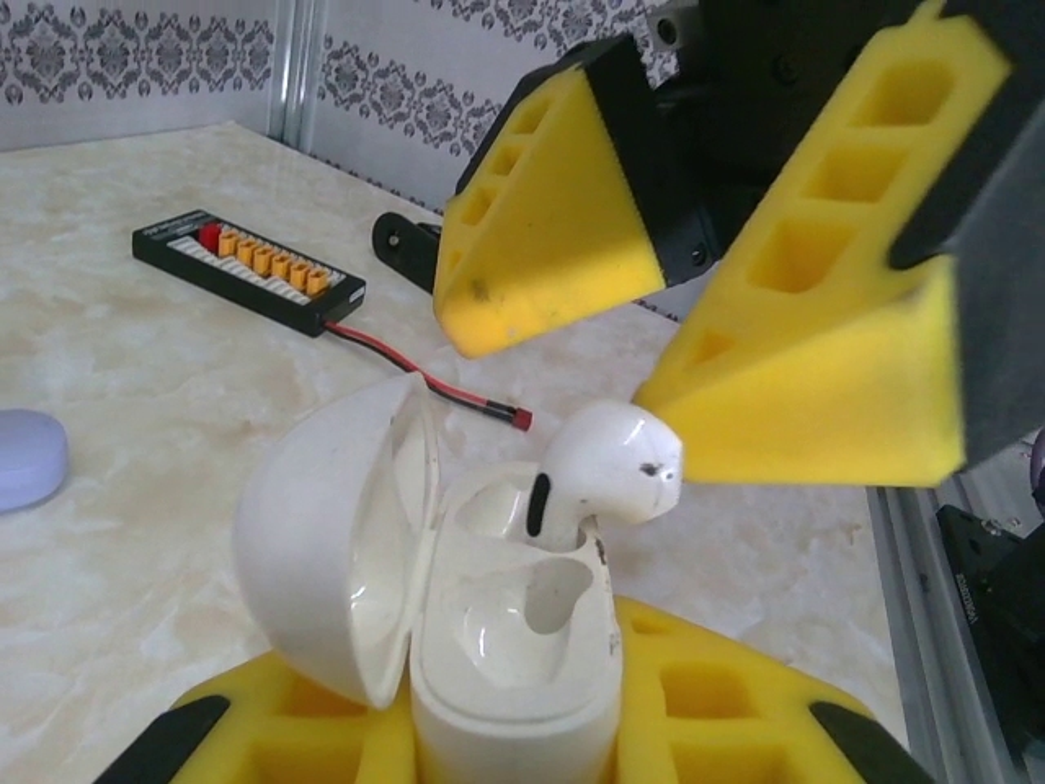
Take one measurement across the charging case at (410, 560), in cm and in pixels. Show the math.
Actual span ≈ 4.2 cm
Endpoints: (276, 446), (613, 735)
Span in the image = √((613 − 276)² + (735 − 446)²) = 444 px
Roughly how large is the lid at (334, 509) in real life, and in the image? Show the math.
Actual span ≈ 3.0 cm
Endpoints: (319, 681), (345, 399)
Span in the image = √((345 − 319)² + (681 − 399)²) = 283 px
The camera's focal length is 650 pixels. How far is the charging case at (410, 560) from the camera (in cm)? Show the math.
Depth = focal length × actual span / span in the image = 650 × 4.2 / 444 = 6.1 cm
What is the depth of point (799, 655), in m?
0.322
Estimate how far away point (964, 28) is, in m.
0.073
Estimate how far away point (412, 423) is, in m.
0.081
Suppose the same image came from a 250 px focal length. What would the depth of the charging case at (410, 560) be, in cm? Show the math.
Depth = focal length × actual span / span in the image = 250 × 4.2 / 444 = 2.4 cm
